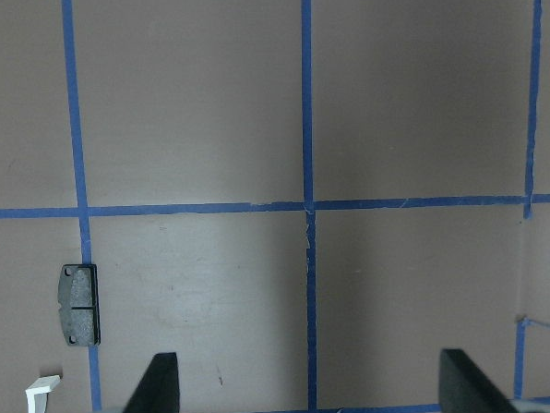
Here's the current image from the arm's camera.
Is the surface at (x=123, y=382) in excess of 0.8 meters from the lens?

No

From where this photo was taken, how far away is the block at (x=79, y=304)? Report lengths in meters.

0.454 meters.

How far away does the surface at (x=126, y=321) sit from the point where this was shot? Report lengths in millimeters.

About 468 millimeters.

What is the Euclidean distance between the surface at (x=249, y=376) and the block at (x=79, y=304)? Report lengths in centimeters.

Straight line: 20.1 centimeters.

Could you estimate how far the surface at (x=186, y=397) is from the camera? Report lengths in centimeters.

Maybe 48.2 centimeters.

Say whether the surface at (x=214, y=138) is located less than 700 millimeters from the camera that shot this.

Yes

